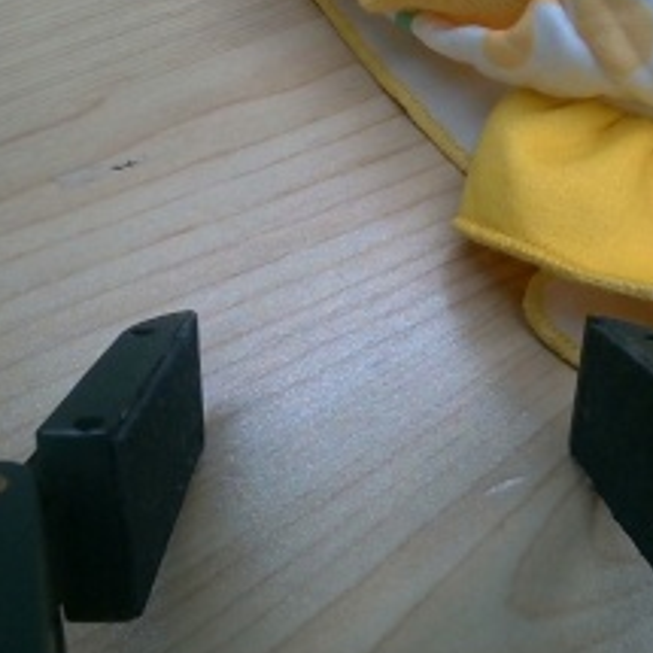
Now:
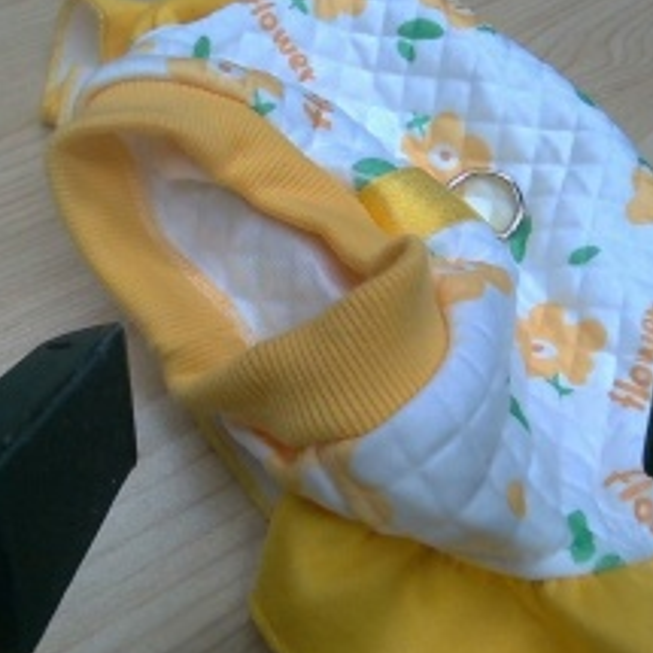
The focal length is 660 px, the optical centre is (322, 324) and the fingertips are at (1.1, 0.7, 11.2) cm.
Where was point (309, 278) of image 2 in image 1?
out of view
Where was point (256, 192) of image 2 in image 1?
out of view
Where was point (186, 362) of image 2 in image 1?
out of view
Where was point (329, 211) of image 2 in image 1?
out of view
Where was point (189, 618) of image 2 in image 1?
[381, 255]
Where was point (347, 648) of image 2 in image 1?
[587, 230]
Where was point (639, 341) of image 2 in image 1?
out of view
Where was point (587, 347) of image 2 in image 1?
out of view
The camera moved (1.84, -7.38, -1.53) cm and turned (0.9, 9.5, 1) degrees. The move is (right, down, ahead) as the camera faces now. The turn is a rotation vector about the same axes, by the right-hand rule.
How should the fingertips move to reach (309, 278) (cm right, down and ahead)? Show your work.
Match in image 1: out of view, so can't triangulate
Estimated depth ≈ 15.3 cm
Right of the camera = (x − centre x) × depth ÷ focal length = (309 − 322) × 15.3 ÷ 660 = -0.3 cm
Down from the camera = (y − centre y) × depth ÷ focal length = (278 − 324) × 15.3 ÷ 660 = -1.1 cm
Offset = (right, down, depth) − fingertips = (-0.3, -1.1, 15.3) − (1.1, 0.7, 11.2) = (-1.4, -1.8, 4.1) cm
Between the fingers? no
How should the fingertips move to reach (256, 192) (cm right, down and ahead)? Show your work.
Match in image 1: out of view, so can't triangulate
Estimated depth ≈ 15.7 cm
Right of the camera = (x − centre x) × depth ÷ focal length = (256 − 322) × 15.7 ÷ 660 = -1.6 cm
Down from the camera = (y − centre y) × depth ÷ focal length = (192 − 324) × 15.7 ÷ 660 = -3.1 cm
Offset = (right, down, depth) − fingertips = (-1.6, -3.1, 15.7) − (1.1, 0.7, 11.2) = (-2.7, -3.8, 4.5) cm
Between the fingers? no
